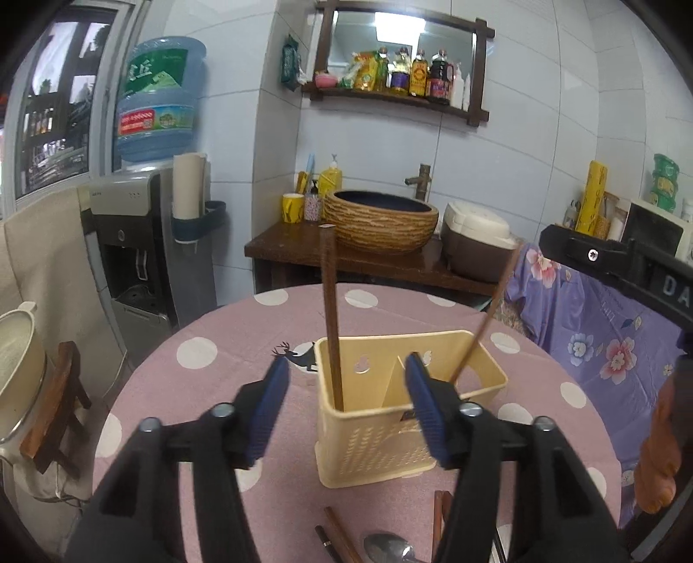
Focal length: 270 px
the surface at (551, 403) depth estimate ... 0.321 m
range to the surface at (317, 348) ... 0.184 m
distance the surface at (300, 292) to the surface at (551, 403) ... 0.531 m
the surface at (300, 292) z distance from camera ... 0.546 m
the surface at (451, 370) depth ... 0.236 m
more distant: the surface at (422, 469) or the surface at (356, 258) ... the surface at (356, 258)
the surface at (539, 266) z-depth ... 0.672 m
